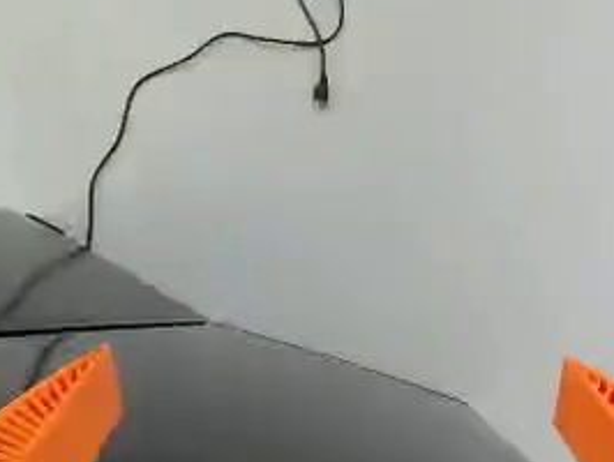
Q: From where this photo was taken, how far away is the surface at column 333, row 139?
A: Close to 104.2 centimetres.
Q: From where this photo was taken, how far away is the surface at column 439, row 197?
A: Close to 100.7 centimetres.
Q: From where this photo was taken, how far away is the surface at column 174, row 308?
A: Close to 90.5 centimetres.
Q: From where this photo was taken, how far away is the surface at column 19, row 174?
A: Close to 109.3 centimetres.
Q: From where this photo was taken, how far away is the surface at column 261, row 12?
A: Close to 109.2 centimetres.
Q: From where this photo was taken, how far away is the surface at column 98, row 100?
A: Close to 110.0 centimetres.
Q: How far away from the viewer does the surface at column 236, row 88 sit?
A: 107.5 centimetres, roughly.
